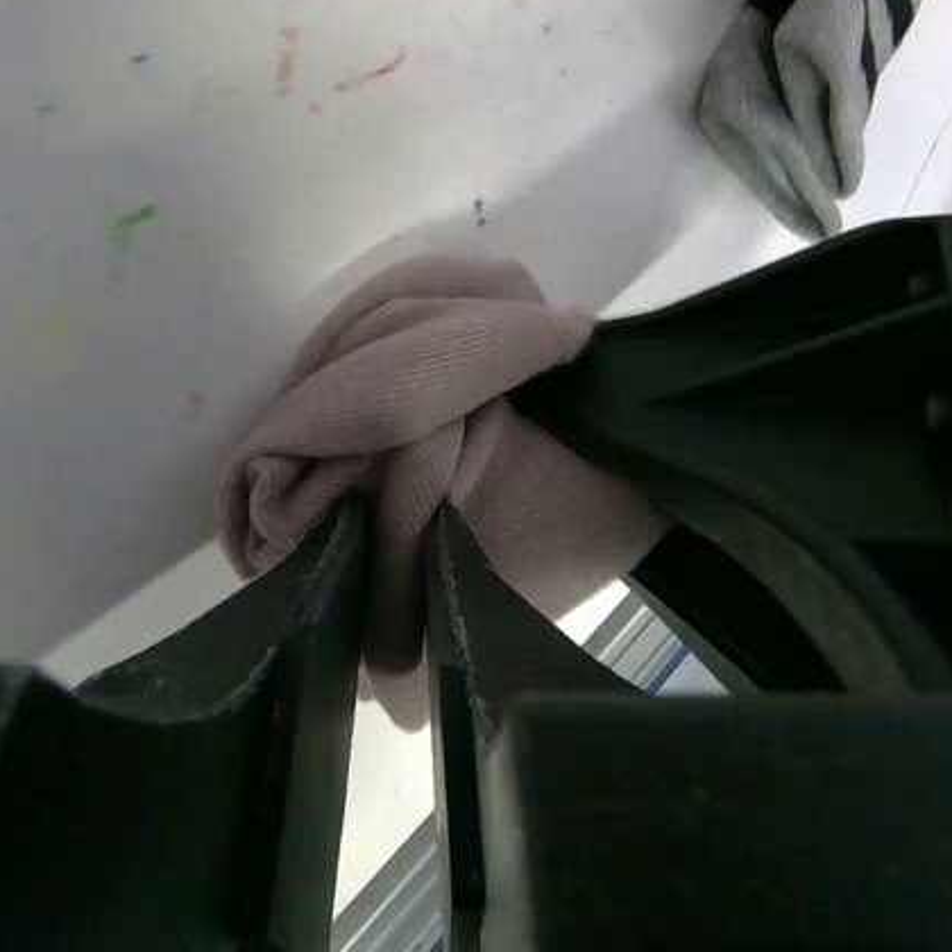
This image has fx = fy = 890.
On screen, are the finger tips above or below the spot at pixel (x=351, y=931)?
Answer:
above
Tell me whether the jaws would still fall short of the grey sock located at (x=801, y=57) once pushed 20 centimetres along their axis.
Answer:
no
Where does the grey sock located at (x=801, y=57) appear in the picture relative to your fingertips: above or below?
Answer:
above
